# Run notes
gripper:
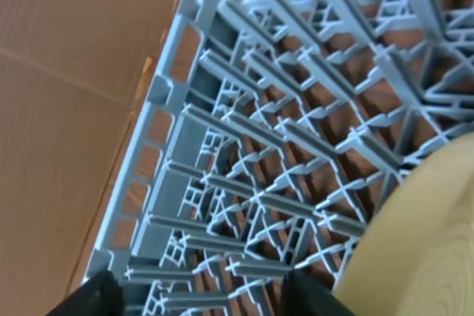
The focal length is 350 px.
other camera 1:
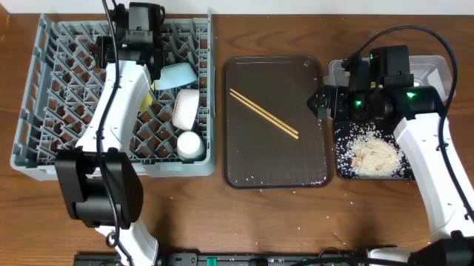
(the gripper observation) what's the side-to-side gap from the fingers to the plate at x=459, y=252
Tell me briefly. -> Approximately 119 millimetres to the right.
